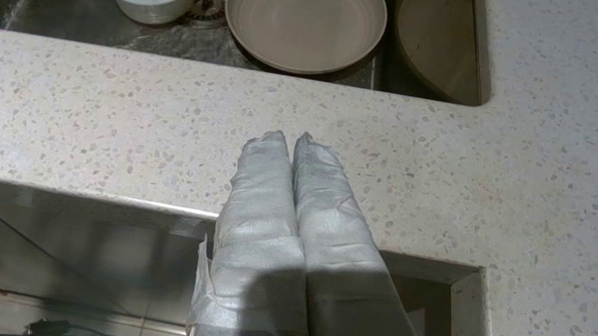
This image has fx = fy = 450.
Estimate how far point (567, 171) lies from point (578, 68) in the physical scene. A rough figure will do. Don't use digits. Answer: eight centimetres
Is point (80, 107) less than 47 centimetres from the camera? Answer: yes
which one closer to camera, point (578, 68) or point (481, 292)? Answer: point (481, 292)
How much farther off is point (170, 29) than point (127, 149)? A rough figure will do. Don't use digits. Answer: thirty-one centimetres
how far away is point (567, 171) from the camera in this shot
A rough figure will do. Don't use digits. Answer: twenty-eight centimetres
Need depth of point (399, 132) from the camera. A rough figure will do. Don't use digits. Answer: twenty-seven centimetres
